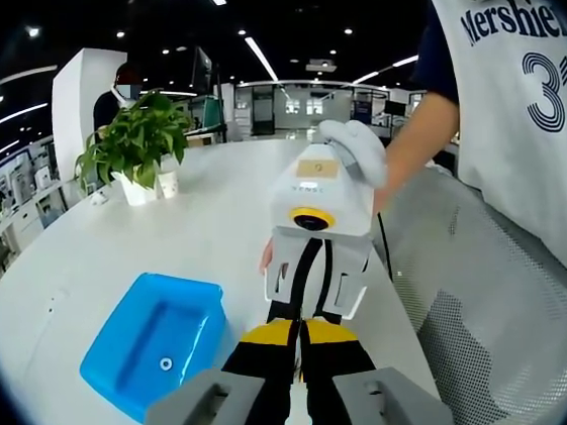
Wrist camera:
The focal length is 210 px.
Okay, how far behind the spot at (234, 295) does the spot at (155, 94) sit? 21cm
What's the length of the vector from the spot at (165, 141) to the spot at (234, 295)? 48cm
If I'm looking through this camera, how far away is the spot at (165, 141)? 51cm
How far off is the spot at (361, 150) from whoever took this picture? 12cm
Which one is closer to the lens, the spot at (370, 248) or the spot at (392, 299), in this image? the spot at (370, 248)
